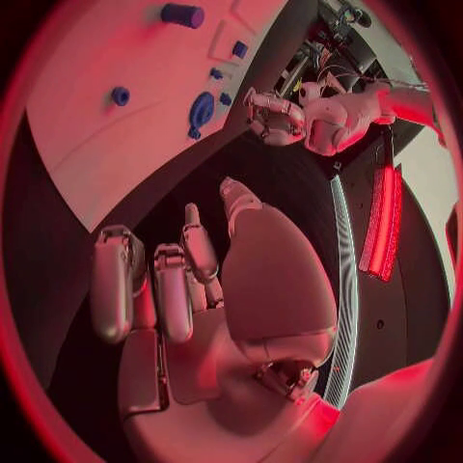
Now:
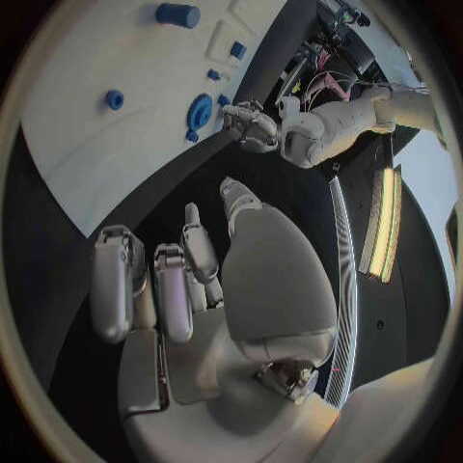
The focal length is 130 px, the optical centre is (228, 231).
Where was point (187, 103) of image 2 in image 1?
[190, 101]
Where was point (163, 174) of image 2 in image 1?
[165, 171]
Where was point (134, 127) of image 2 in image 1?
[137, 124]
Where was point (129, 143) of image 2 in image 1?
[132, 139]
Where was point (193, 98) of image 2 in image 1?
[196, 96]
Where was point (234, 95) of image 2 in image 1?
[236, 93]
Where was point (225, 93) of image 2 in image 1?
[226, 91]
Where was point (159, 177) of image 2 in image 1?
[161, 174]
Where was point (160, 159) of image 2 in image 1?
[162, 157]
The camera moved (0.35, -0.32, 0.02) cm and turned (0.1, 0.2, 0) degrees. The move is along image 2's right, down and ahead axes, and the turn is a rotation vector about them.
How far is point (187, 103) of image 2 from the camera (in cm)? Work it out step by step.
Same point in image 1: (190, 101)
Lens distortion: too large to triangulate
Depth by eye ≈ 16.6 cm
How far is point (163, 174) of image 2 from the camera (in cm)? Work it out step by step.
Same point in image 1: (165, 171)
Lens distortion: too large to triangulate
Depth by eye ≈ 25.1 cm
